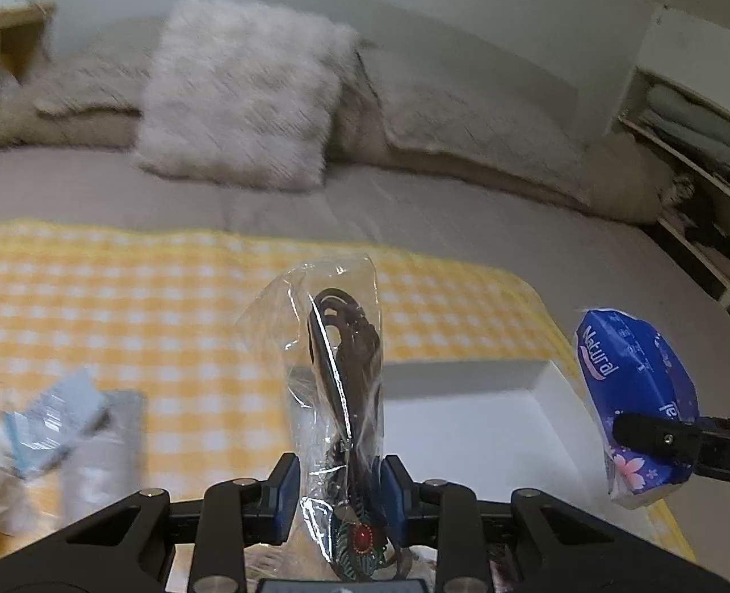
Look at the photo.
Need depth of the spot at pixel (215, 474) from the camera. 0.298 m.
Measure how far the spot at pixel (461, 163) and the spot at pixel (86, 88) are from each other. 0.850 m.
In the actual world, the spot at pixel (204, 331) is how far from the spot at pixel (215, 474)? 0.169 m.
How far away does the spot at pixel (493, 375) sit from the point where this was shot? 0.447 m.
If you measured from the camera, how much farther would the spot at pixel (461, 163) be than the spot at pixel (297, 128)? 0.303 m.
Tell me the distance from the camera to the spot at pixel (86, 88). 0.622 m.
